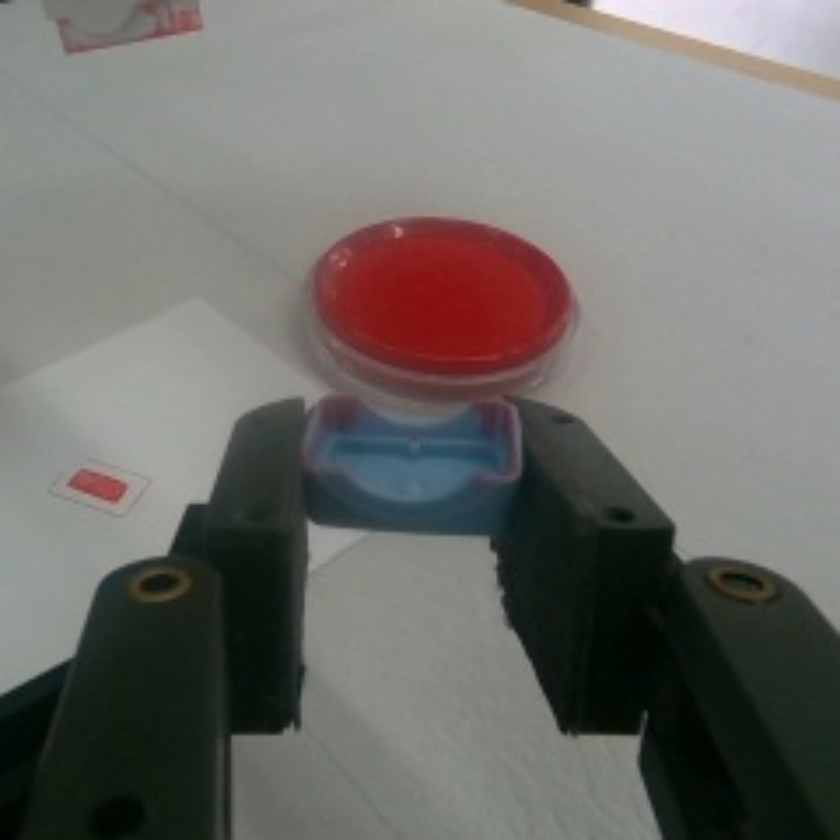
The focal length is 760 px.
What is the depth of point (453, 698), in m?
0.148
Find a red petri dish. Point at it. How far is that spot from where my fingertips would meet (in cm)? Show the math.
Where the fingertips would meet: at (395, 463), depth ≈ 11.2 cm
Red petri dish: at (442, 299), depth ≈ 22.2 cm
Ahead = object depth - fingertip depth = 22.2 - 11.2 = 11.0 cm
Right of the fingertips ≈ 2.3 cm
Down from the fingertips ≈ -4.1 cm
Straight-line distance = √(ahead² + right² + down²) = √(11.0² + 2.3² + (-4.1)²) = 12.0 cm
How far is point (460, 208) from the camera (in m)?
0.288
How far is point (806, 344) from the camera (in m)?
0.229
